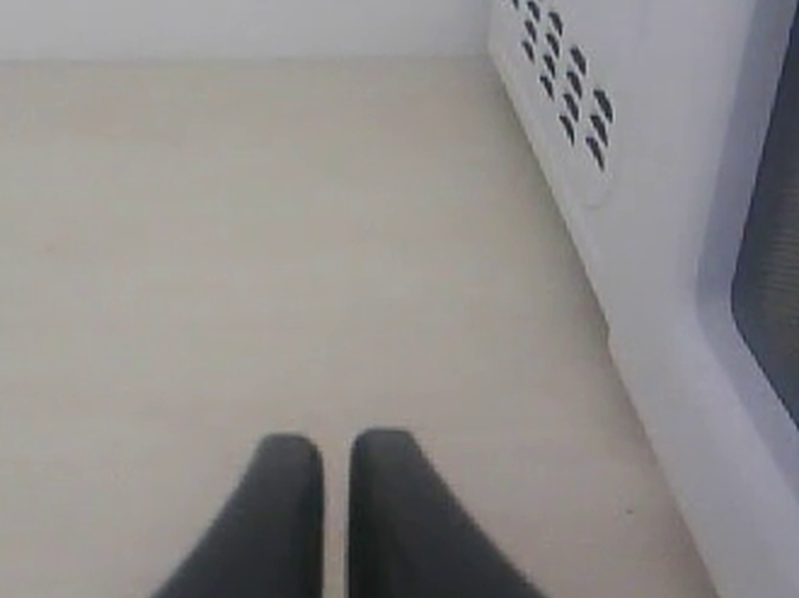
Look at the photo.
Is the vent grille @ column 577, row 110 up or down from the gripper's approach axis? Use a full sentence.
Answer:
For pointing at the vent grille @ column 577, row 110, the required vertical shift in the tool frame is down.
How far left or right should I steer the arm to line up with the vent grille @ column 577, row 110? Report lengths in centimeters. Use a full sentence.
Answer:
I need to move sideways to line up with the vent grille @ column 577, row 110, and the move is 9 centimeters right.
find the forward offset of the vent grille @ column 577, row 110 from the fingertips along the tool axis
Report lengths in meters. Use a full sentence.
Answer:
The remaining forward travel before the fingers are even with the vent grille @ column 577, row 110 is 0.35 meters.
